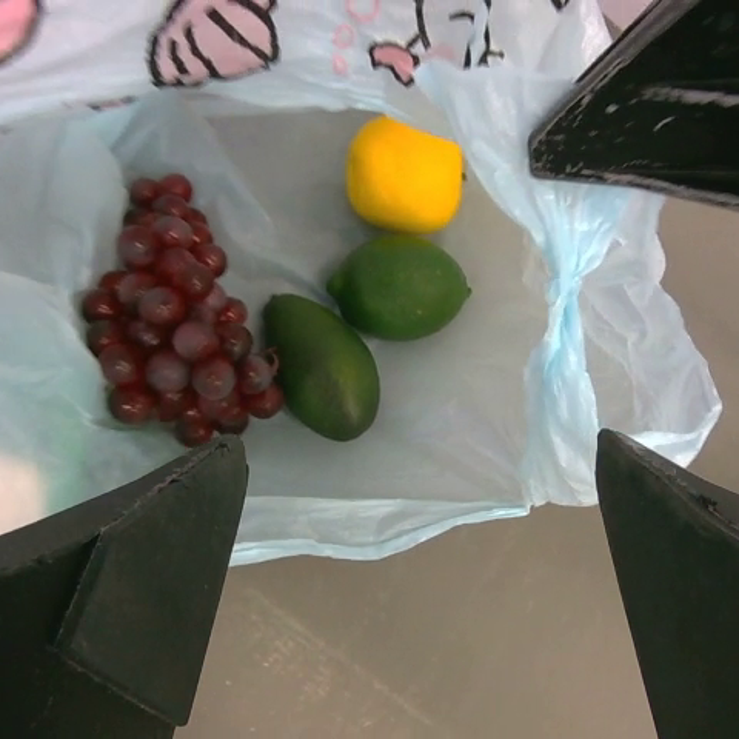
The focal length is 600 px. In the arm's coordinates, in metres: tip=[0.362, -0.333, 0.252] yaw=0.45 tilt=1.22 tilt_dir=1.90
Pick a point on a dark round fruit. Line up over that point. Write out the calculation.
Dark round fruit: at (131, 404)
Spot straight below the gripper: (313, 511)
Offset right in the image ~ -0.091 m
Offset up in the image ~ 0.047 m
Image right, in the arm's axes = (cos(yaw), sin(yaw)) = (cos(0.45), sin(0.45)) = (0.900, 0.435)
Image up, in the arm's axes = (-sin(yaw), cos(yaw)) = (-0.435, 0.900)
Move = offset right * image right + offset up * image up = -0.091 * (0.900, 0.435) + 0.047 * (-0.435, 0.900) = (-0.102, 0.003) m
Target = tip + move = (0.362, -0.333) + (-0.102, 0.003) = (0.260, -0.330) m
Distance to move = sqrt((-0.102)**2 + 0.003**2) = 0.102 m
Lined up before moving (within 0.02 m)? 0.102 >= 0.02, so no
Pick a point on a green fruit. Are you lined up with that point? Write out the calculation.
Green fruit: at (397, 288)
Spot straight below the gripper: (313, 511)
Offset right in the image ~ 0.043 m
Offset up in the image ~ 0.133 m
Image right, in the arm's axes = (cos(yaw), sin(yaw)) = (cos(0.45), sin(0.45)) = (0.900, 0.435)
Image up, in the arm's axes = (-sin(yaw), cos(yaw)) = (-0.435, 0.900)
Move = offset right * image right + offset up * image up = 0.043 * (0.900, 0.435) + 0.133 * (-0.435, 0.900) = (-0.019, 0.138) m
Target = tip + move = (0.362, -0.333) + (-0.019, 0.138) = (0.343, -0.195) m
Distance to move = sqrt((-0.019)**2 + 0.138**2) = 0.139 m
Lined up (within 0.02 m)? 0.139 >= 0.02, so no
